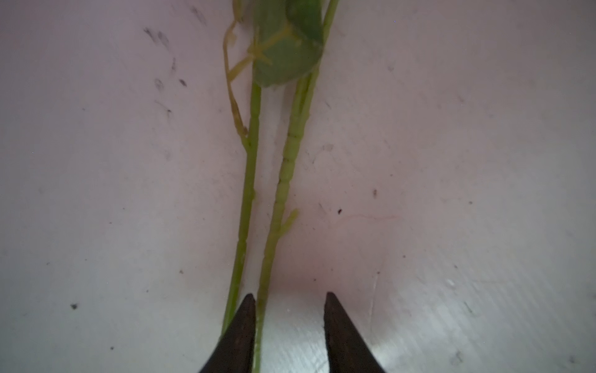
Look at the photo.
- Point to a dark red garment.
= Not in view.
